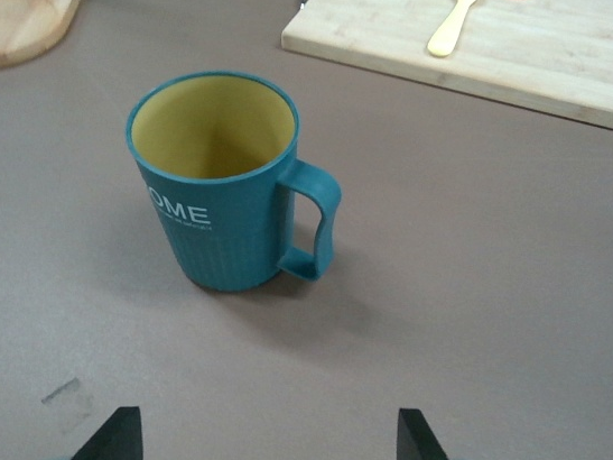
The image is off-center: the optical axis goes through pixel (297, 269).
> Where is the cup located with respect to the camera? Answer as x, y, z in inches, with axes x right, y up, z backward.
(-2.0, 3.1, -10.2)
